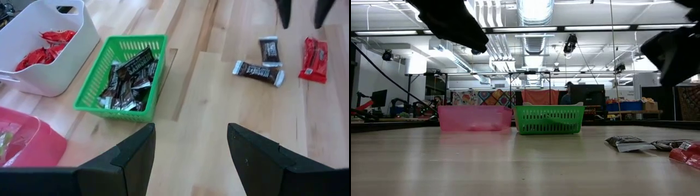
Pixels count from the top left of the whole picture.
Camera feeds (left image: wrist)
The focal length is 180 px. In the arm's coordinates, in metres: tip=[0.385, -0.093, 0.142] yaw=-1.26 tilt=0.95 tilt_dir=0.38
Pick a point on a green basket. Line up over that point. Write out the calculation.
Green basket: at (112, 64)
Going straight down, the gripper lands at: (195, 176)
Error right in the image ≈ -0.136 m
Error up in the image ≈ 0.184 m
Image right, in the arm's axes = (cos(yaw), sin(yaw)) = (cos(-1.26), sin(-1.26)) = (0.306, -0.952)
Image up, in the arm's axes = (-sin(yaw), cos(yaw)) = (0.952, 0.306)
Move = error right × image right + error up × image up = -0.136 × (0.306, -0.952) + 0.184 × (0.952, 0.306) = (0.134, 0.186) m
New position = tip + move = (0.385, -0.093) + (0.134, 0.186) = (0.519, 0.093) m
Distance to move = √(0.134² + 0.186²) = 0.229 m
Lined up to begin with (within 0.02 m)? 0.229 ≥ 0.02, so no
